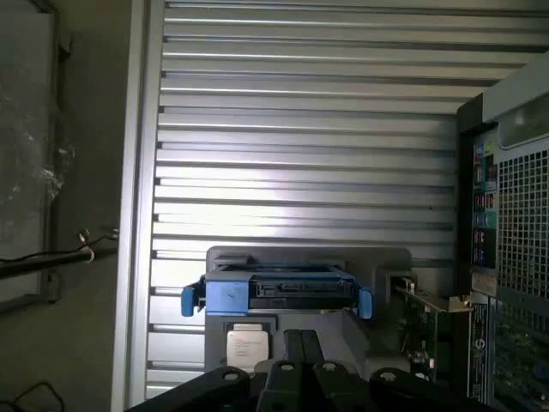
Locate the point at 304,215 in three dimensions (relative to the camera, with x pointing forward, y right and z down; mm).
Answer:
(362, 32, 5)

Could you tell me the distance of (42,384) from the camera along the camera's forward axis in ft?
3.850

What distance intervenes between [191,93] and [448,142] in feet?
0.936

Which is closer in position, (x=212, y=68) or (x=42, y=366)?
(x=212, y=68)

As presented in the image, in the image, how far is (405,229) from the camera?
35.8 centimetres

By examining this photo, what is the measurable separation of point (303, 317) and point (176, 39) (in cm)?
33.6

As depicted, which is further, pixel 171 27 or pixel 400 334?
pixel 171 27

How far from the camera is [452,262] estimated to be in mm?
357

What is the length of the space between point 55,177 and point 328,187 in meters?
1.085

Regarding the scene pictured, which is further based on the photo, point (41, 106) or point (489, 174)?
point (41, 106)

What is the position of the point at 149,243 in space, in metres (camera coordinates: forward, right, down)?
(0.365, -0.135, 0.036)

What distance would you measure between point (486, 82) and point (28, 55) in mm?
1409

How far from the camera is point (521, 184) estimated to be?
0.907ft

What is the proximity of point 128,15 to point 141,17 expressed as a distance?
106.8cm

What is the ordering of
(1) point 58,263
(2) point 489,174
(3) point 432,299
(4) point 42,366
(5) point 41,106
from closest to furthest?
(3) point 432,299
(2) point 489,174
(1) point 58,263
(5) point 41,106
(4) point 42,366

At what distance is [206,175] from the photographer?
0.369 meters

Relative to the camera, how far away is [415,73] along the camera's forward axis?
36.5 cm

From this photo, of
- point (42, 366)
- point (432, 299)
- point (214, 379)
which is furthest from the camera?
point (42, 366)

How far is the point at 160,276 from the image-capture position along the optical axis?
36.5 cm

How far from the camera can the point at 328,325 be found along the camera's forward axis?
0.348m

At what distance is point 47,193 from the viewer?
109.6 centimetres

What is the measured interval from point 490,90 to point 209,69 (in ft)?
0.917

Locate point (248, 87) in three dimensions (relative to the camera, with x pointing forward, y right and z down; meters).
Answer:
(0.372, -0.028, -0.135)
